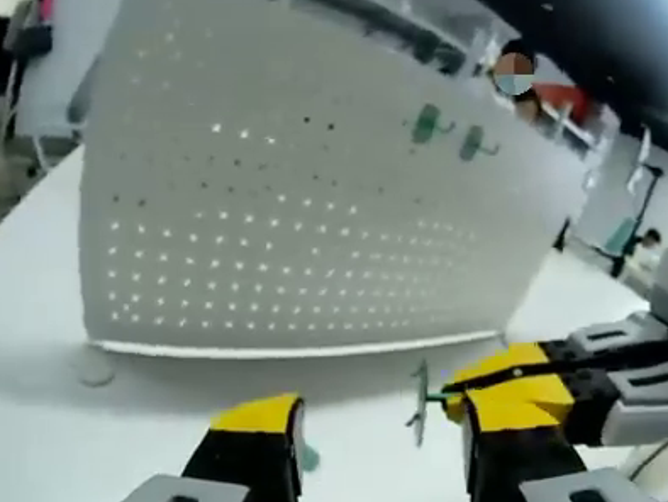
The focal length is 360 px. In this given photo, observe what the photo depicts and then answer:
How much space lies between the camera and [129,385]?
0.31 meters

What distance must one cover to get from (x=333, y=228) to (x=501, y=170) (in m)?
0.25

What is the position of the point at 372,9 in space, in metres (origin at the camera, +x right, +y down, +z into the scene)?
(0.224, -1.703, 2.127)

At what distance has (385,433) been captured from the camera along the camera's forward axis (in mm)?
370

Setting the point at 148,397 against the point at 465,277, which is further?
the point at 465,277

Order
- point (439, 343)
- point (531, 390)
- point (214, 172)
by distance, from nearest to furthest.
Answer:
point (531, 390), point (214, 172), point (439, 343)

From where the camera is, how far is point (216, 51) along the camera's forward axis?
0.25 m

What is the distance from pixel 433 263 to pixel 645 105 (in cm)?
491.4

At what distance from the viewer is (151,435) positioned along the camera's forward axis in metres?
0.28

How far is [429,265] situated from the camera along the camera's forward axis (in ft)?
1.54

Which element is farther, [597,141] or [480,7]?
[597,141]

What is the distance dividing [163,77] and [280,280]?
237 millimetres

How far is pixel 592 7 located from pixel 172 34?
11.149 ft

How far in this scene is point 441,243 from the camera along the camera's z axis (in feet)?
1.50

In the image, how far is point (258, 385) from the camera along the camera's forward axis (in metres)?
0.39

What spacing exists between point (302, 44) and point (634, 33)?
11.552ft

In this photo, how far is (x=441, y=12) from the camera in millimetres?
2669

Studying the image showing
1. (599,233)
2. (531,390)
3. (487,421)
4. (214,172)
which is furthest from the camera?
(599,233)

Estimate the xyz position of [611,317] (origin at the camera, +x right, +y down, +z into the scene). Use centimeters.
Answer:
(94.0, 25.1, 95.6)

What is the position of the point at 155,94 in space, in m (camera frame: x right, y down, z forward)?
(-0.150, -0.123, 0.249)

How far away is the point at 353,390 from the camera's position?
0.42 meters

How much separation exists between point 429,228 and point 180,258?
0.953ft

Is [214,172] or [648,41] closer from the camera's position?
[214,172]
